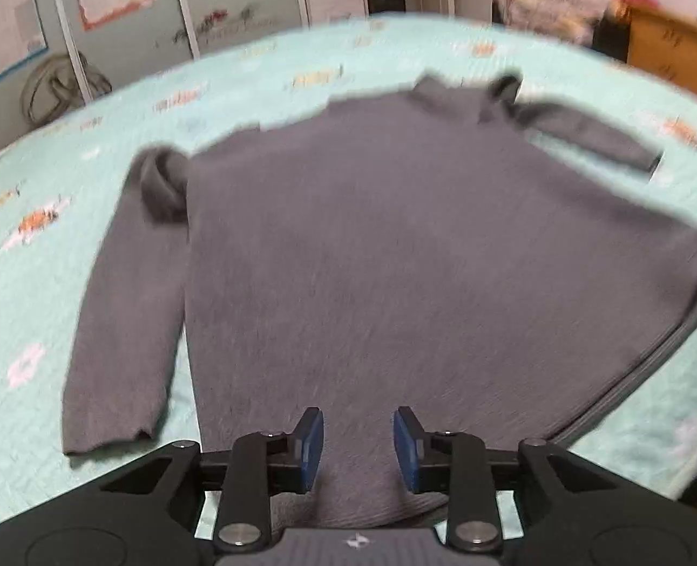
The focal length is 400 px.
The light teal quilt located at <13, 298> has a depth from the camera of 33.8 centimeters.
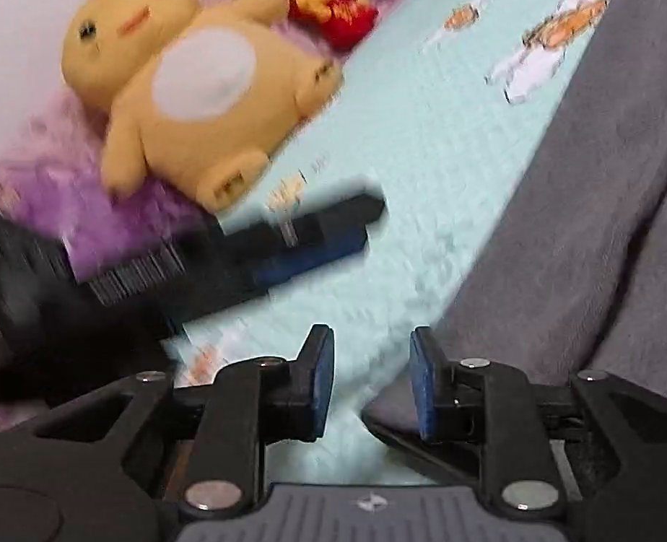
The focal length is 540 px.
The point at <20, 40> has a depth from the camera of 124.7 centimeters.
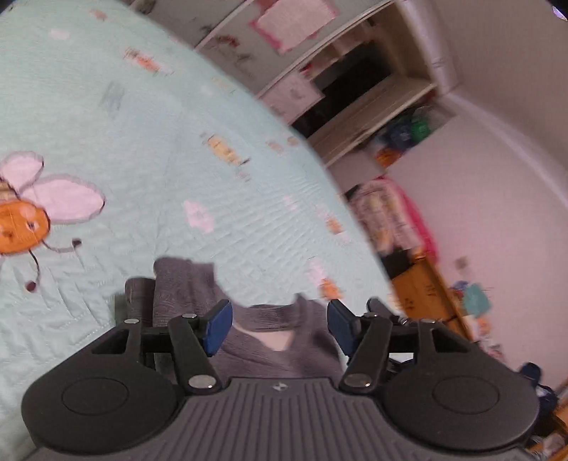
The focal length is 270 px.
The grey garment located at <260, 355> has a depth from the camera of 23.6 centimeters.
